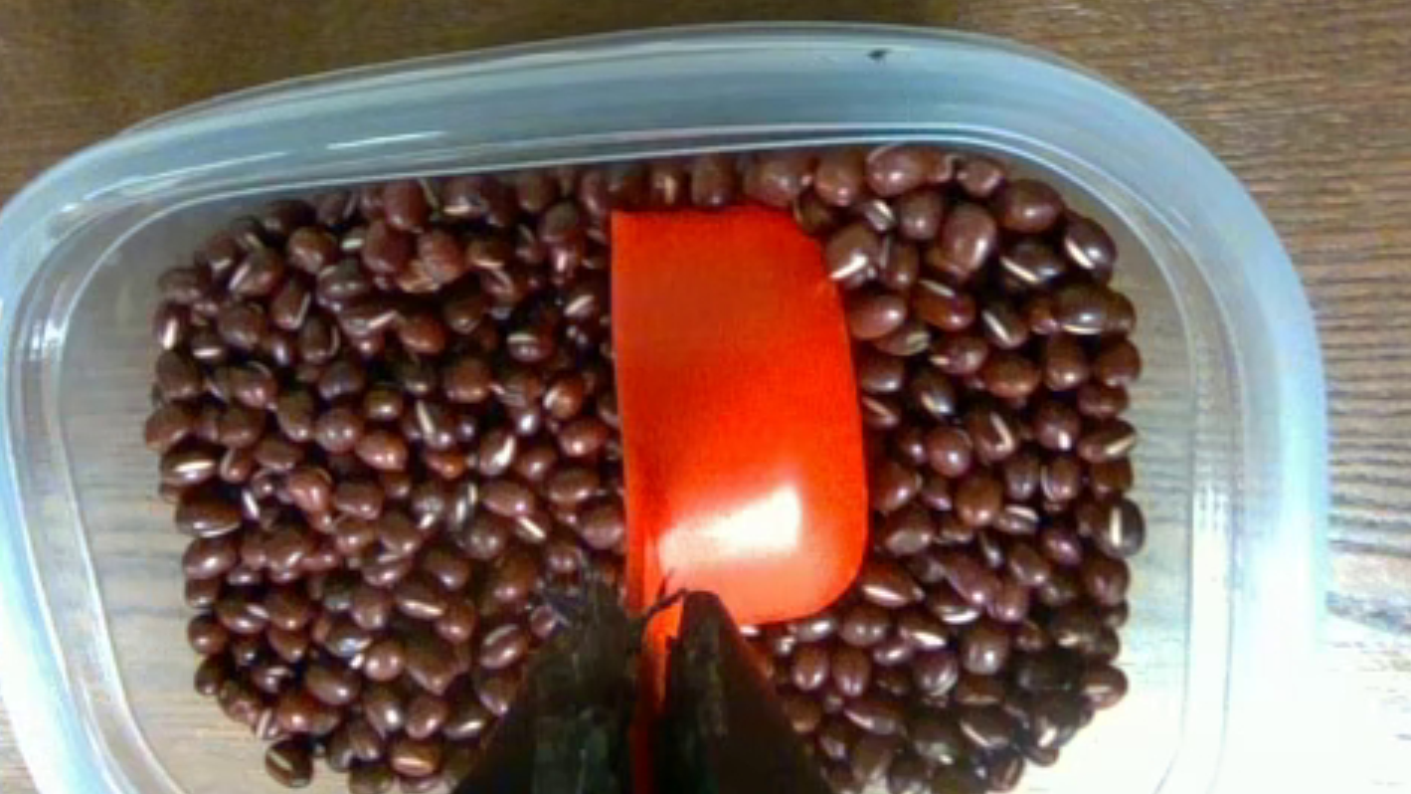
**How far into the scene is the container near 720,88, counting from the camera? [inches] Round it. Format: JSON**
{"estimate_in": 4}

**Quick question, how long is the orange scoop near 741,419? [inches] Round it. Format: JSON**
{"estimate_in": 2}

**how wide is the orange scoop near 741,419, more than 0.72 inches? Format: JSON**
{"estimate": true}

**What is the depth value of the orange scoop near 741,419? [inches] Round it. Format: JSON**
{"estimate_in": 5}

